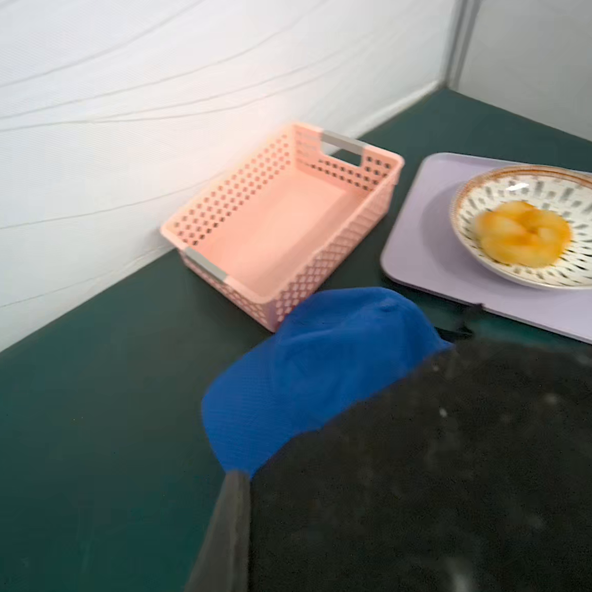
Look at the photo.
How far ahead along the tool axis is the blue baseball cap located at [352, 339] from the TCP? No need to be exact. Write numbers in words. twenty-one centimetres
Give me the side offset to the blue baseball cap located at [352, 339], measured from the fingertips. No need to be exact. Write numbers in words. right: nine centimetres
